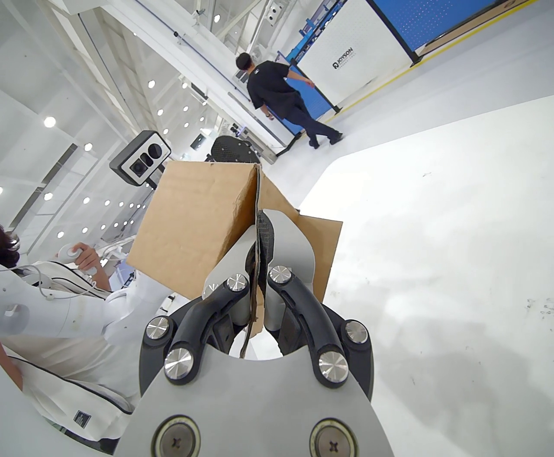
The point at (133,74): less than 1000 centimeters from camera? yep
I need to know: is the point at (266,233) nearer the camera than the point at (435,242) is? yep
is the point at (435,53) further away than 86 centimeters from cam yep
Which is at a greater distance from the camera, the point at (197,175) or the point at (399,274)? the point at (399,274)
